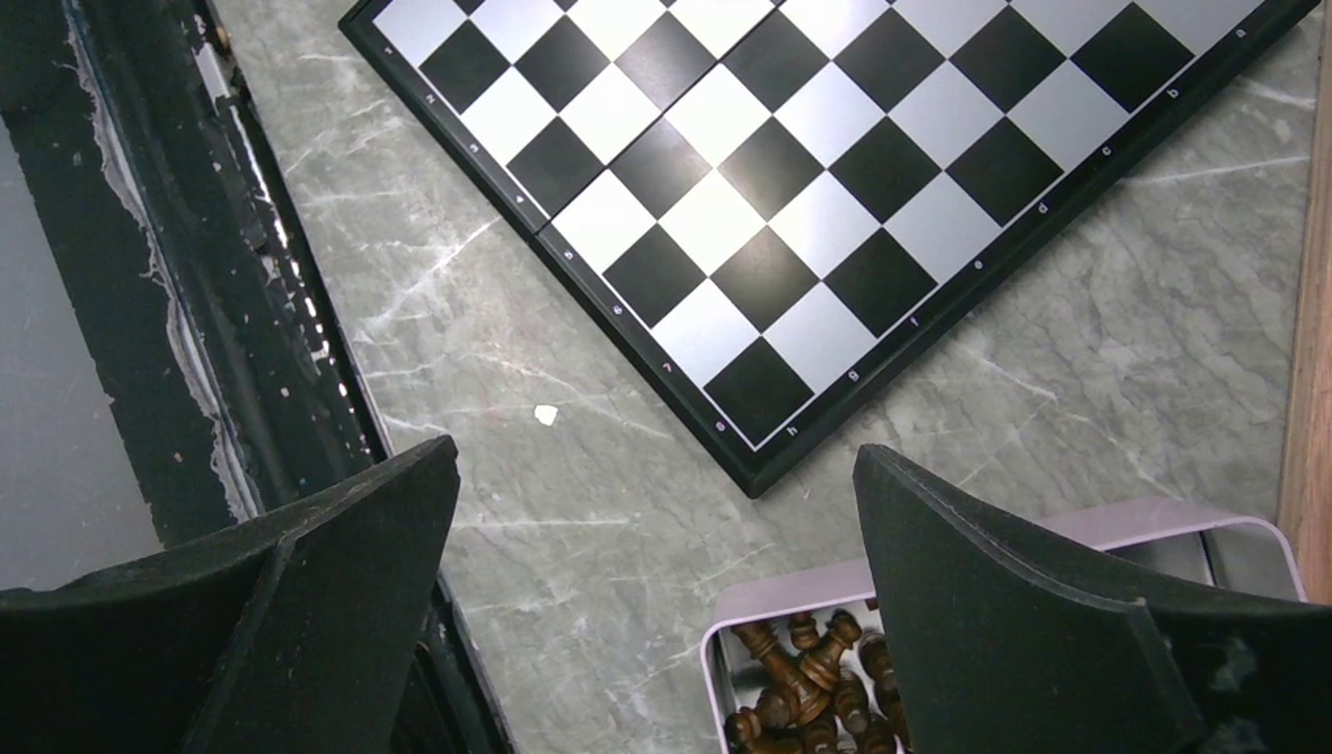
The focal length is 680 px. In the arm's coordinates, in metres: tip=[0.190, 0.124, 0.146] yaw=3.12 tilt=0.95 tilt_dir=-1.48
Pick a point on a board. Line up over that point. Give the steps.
Board: pixel (779, 187)
Spot straight below the gripper: (713, 442)
Gap right in the image ≈ 0.027 m
Gap up in the image ≈ 0.101 m
Image right, in the arm's axes = (cos(yaw), sin(yaw)) = (cos(3.12), sin(3.12)) = (-1.000, 0.022)
Image up, in the arm's axes = (-sin(yaw), cos(yaw)) = (-0.022, -1.000)
Move = gap right · image right + gap up · image up = 0.027 · (-1.000, 0.022) + 0.101 · (-0.022, -1.000) = (-0.029, -0.100) m
Goal = tip + move = (0.190, 0.124) + (-0.029, -0.100) = (0.161, 0.024) m
Length of the move = √((-0.029)² + (-0.100)²) = 0.104 m
Lined up before the move (within 0.02 m)? 0.104 ≥ 0.02, so no
